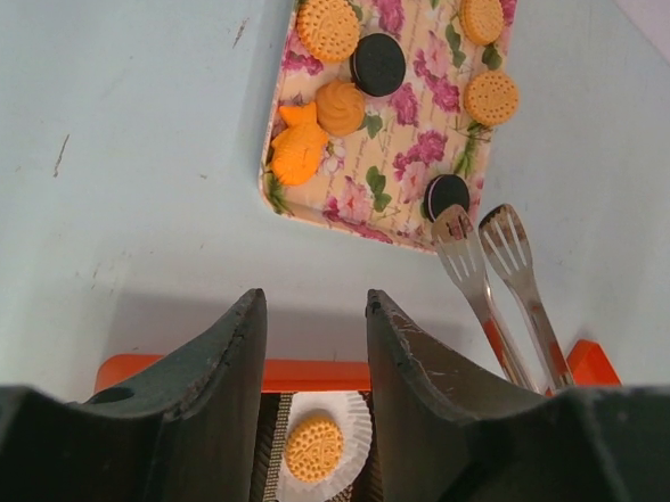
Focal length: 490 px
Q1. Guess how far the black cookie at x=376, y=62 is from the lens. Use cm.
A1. Its depth is about 36.8 cm.

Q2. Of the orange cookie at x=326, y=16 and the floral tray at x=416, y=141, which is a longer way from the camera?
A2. The more distant is the floral tray.

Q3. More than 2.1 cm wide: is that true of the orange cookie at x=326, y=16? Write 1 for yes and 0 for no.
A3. 1

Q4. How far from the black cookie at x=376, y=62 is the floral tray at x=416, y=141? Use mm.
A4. Straight line: 77 mm.

